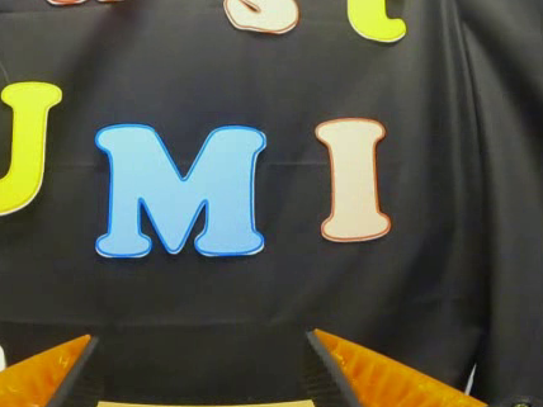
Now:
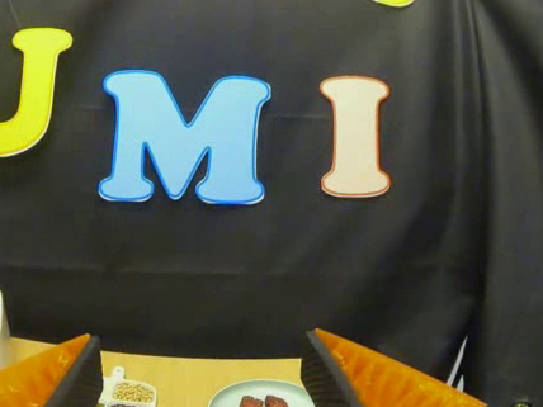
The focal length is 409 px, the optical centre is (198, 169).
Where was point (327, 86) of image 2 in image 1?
[323, 131]
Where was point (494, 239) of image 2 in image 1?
[497, 271]
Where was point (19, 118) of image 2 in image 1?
[12, 176]
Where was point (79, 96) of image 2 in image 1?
[71, 153]
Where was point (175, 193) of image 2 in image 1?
[174, 247]
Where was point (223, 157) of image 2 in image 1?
[221, 210]
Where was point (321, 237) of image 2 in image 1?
[324, 282]
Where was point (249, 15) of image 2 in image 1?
[239, 61]
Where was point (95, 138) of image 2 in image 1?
[90, 196]
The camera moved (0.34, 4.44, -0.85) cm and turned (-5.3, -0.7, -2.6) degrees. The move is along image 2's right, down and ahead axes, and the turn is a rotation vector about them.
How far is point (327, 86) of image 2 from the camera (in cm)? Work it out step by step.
In image 1: (323, 131)
Lens distortion: too large to triangulate
Depth by eye ≈ 86.6 cm
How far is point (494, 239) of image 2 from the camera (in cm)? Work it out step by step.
In image 1: (497, 271)
Lens distortion: too large to triangulate
Depth by eye ≈ 73.8 cm
